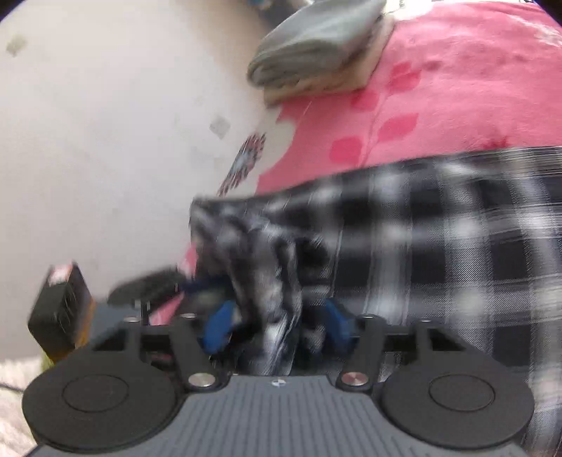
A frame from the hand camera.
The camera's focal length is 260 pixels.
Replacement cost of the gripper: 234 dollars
The white wall @ (105, 141) from the point @ (439, 229), distance? Tell me briefly. Close to 1072 millimeters.
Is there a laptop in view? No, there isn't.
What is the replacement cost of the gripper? 234 dollars
How much more distant than pixel (412, 230) is pixel (142, 182)? Answer in a sentence. I'd say 744 millimeters.
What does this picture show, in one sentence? A black gripper is at a bunched-up piece of dark striped fabric lying on a pink patterned cover, with a small stack of folded fabric behind it and a pale wall to the left.
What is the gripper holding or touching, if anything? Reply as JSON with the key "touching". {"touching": "dark striped fabric"}
